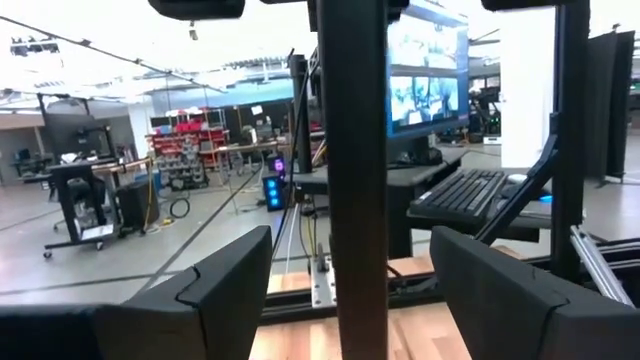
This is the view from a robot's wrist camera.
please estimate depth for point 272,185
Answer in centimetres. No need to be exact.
The camera is 406 cm from point 272,185.

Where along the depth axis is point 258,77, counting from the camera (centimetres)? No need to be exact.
Approximately 499 cm.

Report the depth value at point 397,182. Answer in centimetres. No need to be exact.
I'd estimate 86 cm.

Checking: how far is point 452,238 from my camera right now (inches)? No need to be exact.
The camera is 4 in from point 452,238.

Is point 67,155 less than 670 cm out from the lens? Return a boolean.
true

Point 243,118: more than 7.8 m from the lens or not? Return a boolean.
false

